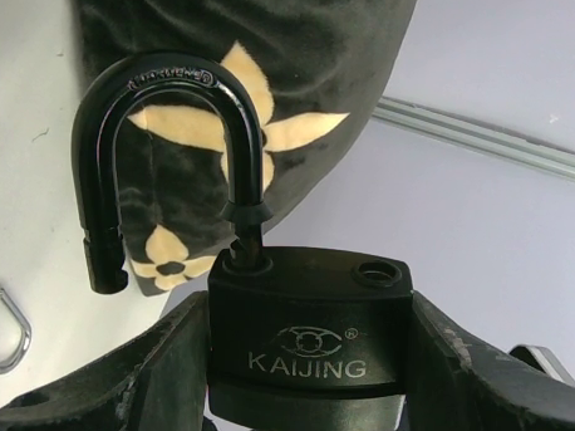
- What distance is there between the point at 313,381 and the point at 265,101?
A: 27.3 centimeters
B: 19.2 centimeters
C: 9.4 centimeters
D: 13.4 centimeters
- A
- what depth is the point at 313,381 at
A: 8.5 centimeters
B: 4.0 centimeters
C: 5.9 centimeters
D: 12.4 centimeters
- D
- I want to know how far the point at 549,308 is from the camera.
A: 71.1 centimeters
B: 123.9 centimeters
- A
- What distance separates the point at 407,365 from the camera?
A: 12.6 centimeters
B: 7.5 centimeters
C: 2.6 centimeters
D: 4.4 centimeters
- A
- Could you check if the point at 451,28 is closer to the camera than 200 centimeters?
A: No
B: Yes
- B
- Can you measure the point at 549,308 to the point at 364,244?
A: 74.8 centimeters
B: 29.4 centimeters
C: 46.9 centimeters
D: 119.3 centimeters
- B
- Pick the nearer of the point at 265,101 and the point at 364,244.
A: the point at 265,101
B: the point at 364,244
- A
